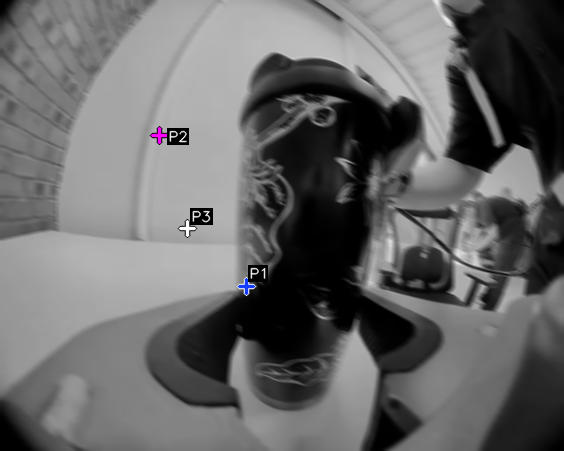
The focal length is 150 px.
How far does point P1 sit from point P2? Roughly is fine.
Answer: about 63 centimetres
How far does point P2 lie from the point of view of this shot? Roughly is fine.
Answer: about 42 centimetres
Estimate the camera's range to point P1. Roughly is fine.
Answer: about 7 centimetres
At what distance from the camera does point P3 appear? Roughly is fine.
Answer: about 51 centimetres
